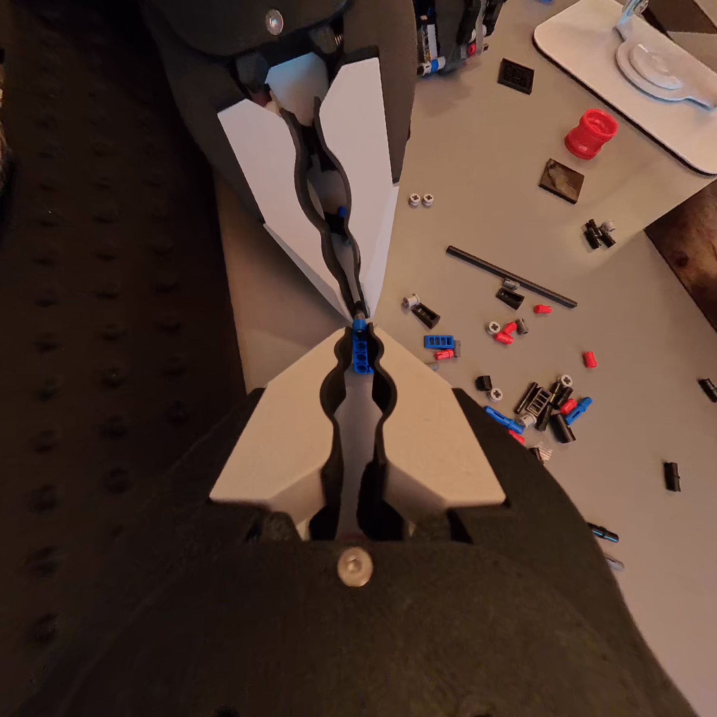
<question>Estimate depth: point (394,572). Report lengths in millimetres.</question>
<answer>49 mm</answer>
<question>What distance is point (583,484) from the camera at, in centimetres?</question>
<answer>16.9 cm</answer>
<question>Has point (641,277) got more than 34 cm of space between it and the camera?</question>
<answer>No</answer>
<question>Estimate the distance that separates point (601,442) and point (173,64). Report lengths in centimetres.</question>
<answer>27.1 cm</answer>
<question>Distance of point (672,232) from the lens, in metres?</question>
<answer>0.224 m</answer>
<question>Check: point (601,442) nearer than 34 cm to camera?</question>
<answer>Yes</answer>
